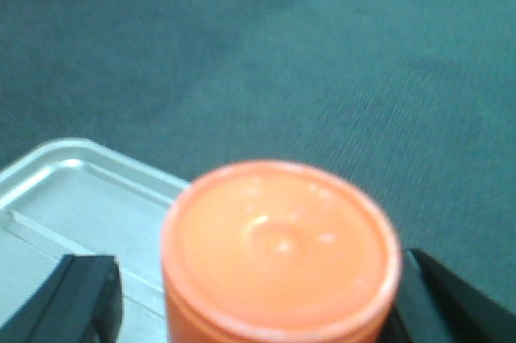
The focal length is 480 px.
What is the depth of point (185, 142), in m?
0.248
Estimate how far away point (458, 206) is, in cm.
22.2
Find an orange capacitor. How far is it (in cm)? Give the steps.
Location: (279, 271)
Edges: (163, 281), (399, 281)
Size in pixels = 399 − 163 = 236 px
Physical size ≈ 3.9 cm
Depth = focal length × physical size / size in pixels = 480 × 3.9 / 236 = 7.9 cm
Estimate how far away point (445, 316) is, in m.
0.084
